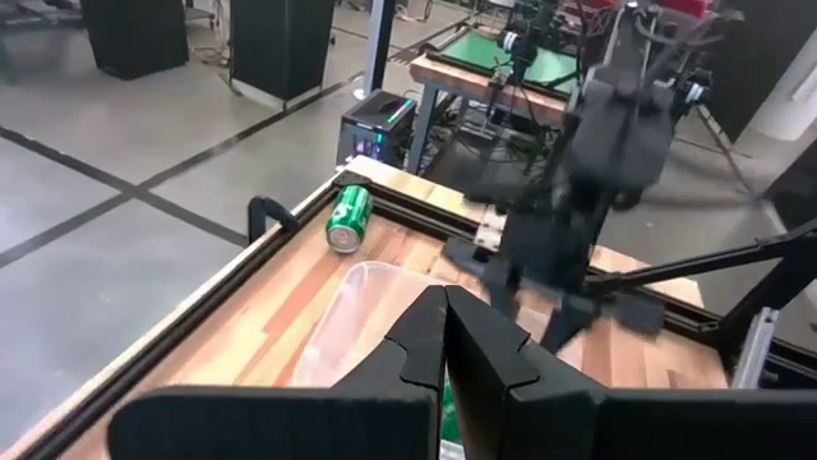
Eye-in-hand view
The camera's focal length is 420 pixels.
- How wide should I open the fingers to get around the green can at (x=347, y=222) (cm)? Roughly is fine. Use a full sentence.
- Edge to edge, the green can at (x=347, y=222) spans 6 cm.
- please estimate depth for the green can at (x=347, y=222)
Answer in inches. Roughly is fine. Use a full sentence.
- The z-distance from the camera to the green can at (x=347, y=222) is 27 in.
